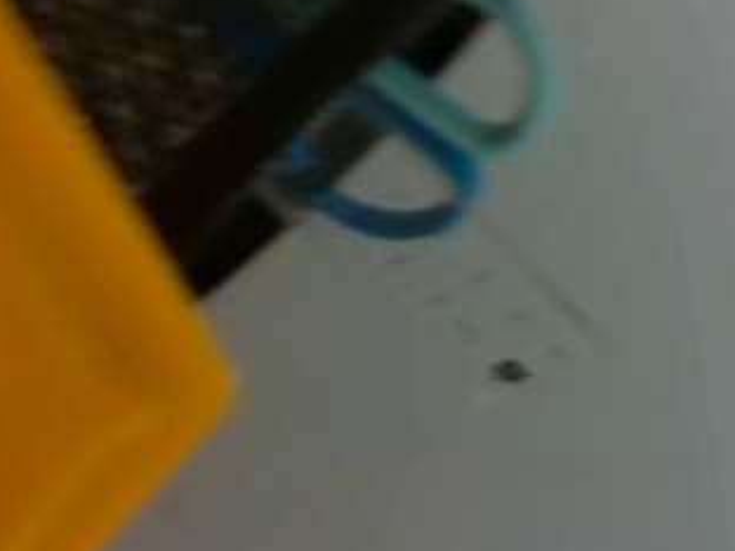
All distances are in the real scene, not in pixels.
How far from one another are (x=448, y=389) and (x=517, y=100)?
9.8 cm

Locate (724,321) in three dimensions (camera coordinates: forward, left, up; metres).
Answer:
(0.410, -0.104, -0.013)

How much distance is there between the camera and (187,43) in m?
0.173

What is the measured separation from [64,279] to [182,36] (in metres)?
0.048

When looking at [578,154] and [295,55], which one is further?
[578,154]

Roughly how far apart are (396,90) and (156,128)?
0.186 ft

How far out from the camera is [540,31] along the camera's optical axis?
1.415ft

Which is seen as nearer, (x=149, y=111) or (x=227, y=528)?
(x=149, y=111)

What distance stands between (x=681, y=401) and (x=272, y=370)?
11.9 cm

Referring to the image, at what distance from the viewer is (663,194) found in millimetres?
422

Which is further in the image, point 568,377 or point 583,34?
point 583,34

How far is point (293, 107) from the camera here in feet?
0.549

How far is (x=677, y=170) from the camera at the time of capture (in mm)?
429

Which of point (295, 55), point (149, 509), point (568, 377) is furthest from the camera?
point (568, 377)

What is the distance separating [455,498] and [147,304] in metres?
0.228

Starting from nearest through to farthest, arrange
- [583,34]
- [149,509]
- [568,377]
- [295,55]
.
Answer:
[295,55] < [149,509] < [568,377] < [583,34]

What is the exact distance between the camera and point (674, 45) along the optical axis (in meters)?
0.453

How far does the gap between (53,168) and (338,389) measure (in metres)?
0.229

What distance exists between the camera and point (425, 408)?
358mm

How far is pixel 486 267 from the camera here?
384 millimetres

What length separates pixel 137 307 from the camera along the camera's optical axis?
5.23 inches

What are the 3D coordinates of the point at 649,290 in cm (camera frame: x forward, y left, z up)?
(40.3, -8.0, -0.4)

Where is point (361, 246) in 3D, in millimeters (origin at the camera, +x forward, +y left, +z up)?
(372, 1, 8)
